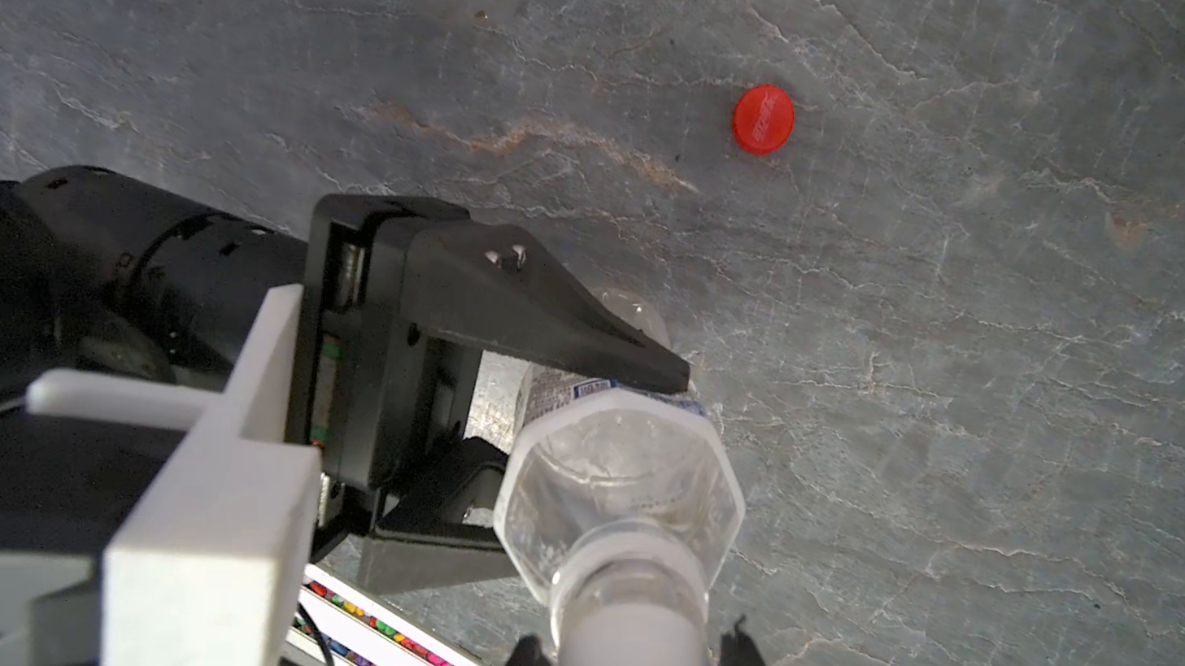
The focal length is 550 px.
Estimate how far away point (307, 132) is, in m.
0.289
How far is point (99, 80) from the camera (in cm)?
29.0
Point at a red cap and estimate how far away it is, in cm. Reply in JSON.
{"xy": [765, 112], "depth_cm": 26.5}
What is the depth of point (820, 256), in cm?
28.7
